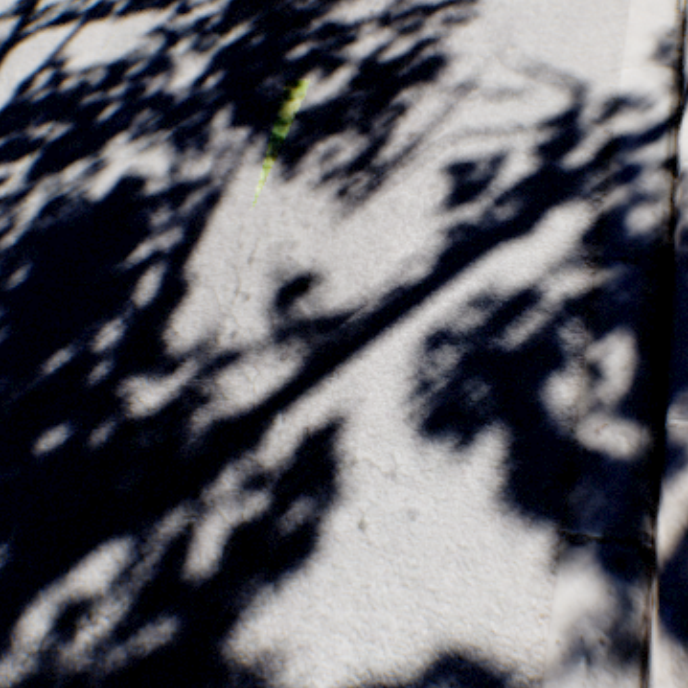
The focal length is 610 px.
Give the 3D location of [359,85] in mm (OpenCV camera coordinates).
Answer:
(132, -1695, 4043)

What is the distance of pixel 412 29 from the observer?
415 cm

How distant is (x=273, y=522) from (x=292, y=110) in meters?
2.69

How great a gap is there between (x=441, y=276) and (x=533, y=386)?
0.78 m

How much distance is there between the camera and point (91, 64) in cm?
523

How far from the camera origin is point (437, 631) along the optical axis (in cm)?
231

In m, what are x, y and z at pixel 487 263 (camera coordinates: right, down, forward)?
(0.75, -0.41, 3.03)

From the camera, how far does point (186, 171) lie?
4.18 m

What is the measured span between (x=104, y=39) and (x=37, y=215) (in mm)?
1878

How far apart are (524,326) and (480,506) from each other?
867 millimetres

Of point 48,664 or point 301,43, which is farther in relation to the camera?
point 301,43

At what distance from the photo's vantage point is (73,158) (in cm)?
466

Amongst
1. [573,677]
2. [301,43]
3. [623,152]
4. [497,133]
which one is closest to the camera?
[573,677]

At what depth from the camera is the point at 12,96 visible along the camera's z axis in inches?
211

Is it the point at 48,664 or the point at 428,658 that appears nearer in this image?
the point at 428,658

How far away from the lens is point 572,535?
7.51 feet

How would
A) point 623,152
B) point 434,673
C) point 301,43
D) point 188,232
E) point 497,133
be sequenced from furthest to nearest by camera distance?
point 301,43 → point 188,232 → point 497,133 → point 623,152 → point 434,673

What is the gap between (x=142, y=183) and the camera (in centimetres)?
426

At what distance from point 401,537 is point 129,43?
459cm

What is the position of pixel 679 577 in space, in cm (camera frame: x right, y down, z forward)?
(118, 82, 198)

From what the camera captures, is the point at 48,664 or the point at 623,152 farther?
the point at 623,152

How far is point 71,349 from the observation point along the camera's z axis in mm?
3720

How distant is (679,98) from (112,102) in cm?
394
